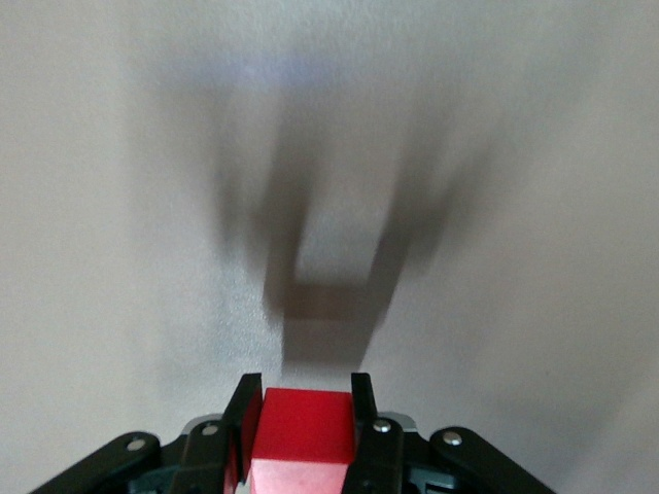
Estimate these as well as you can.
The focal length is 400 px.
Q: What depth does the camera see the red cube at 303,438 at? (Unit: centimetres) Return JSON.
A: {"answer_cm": 13.4}
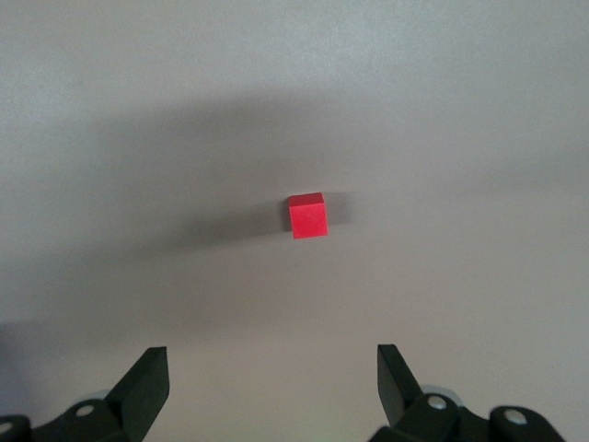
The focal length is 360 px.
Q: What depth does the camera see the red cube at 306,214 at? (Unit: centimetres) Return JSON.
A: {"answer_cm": 35.2}
